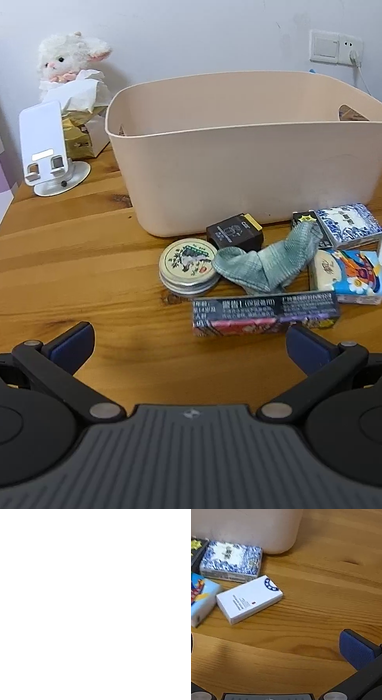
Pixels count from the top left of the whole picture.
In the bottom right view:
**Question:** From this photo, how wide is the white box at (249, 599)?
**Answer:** ~33 millimeters.

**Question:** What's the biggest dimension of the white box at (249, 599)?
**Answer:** ~62 millimeters.

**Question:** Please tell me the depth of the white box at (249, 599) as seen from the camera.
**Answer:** ~224 millimeters.

